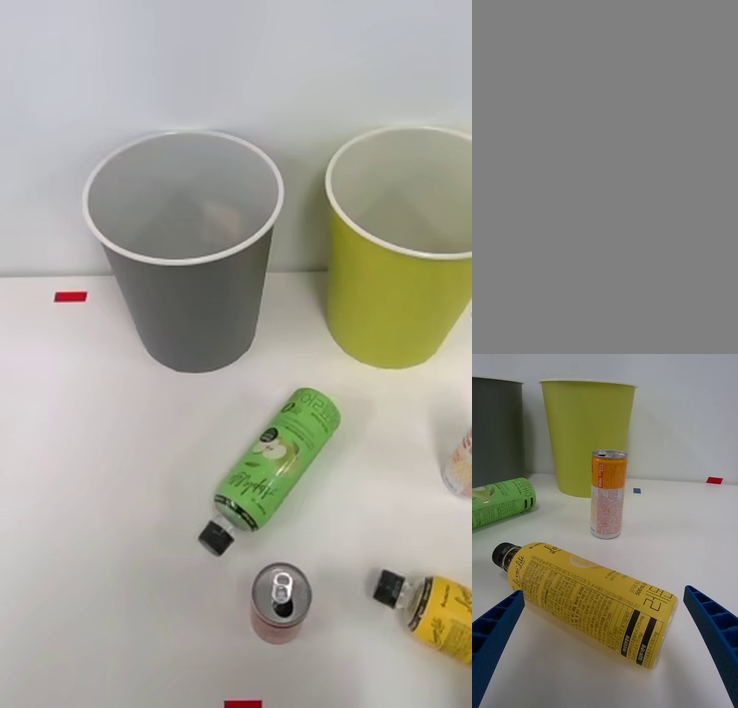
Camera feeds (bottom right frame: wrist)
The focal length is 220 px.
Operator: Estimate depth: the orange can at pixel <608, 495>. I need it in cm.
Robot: Somewhere near 31.8 cm.
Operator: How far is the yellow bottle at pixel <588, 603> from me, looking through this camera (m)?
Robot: Maybe 0.180 m.
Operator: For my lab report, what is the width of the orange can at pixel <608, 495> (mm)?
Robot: Approximately 50 mm.
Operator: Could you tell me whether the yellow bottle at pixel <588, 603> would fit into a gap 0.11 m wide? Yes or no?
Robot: yes
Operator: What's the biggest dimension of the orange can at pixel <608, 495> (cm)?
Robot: Maybe 13.8 cm.
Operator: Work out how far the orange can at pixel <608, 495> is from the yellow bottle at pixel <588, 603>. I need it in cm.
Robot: It comes to 17.9 cm.
